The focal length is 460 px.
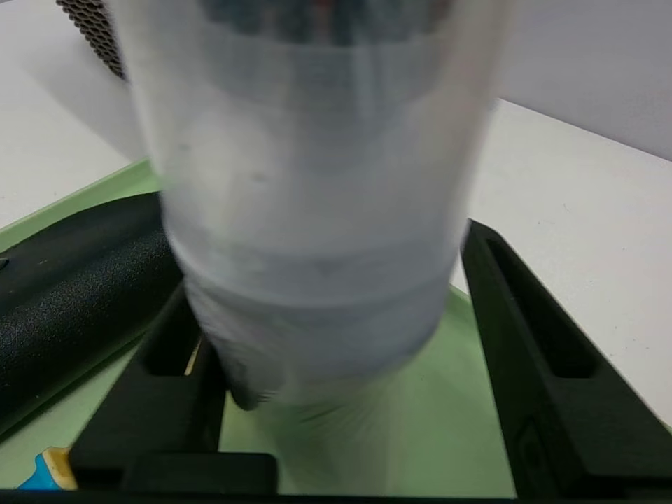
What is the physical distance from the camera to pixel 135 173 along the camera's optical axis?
0.847 feet

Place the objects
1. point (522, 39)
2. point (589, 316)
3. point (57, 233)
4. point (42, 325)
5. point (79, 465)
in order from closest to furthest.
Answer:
point (79, 465)
point (42, 325)
point (57, 233)
point (589, 316)
point (522, 39)

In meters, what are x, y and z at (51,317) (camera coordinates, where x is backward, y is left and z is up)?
(-0.151, 0.098, -0.023)

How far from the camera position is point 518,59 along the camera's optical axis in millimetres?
293

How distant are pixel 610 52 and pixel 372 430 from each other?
237mm

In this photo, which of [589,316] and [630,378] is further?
[589,316]

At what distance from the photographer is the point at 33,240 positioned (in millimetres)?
178

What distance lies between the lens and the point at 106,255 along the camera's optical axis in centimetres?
16.7

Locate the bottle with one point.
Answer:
[309, 175]

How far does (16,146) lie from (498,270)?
1.068 feet

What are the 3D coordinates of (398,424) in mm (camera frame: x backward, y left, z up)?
(-164, -22, -62)

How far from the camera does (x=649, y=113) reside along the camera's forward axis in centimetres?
25.6

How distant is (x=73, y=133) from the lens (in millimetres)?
312

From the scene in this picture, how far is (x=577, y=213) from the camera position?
0.248 meters

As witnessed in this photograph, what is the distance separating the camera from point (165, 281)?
173mm

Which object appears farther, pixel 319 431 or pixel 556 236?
pixel 556 236

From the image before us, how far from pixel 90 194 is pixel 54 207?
0.064 ft

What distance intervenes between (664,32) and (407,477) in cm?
24.4
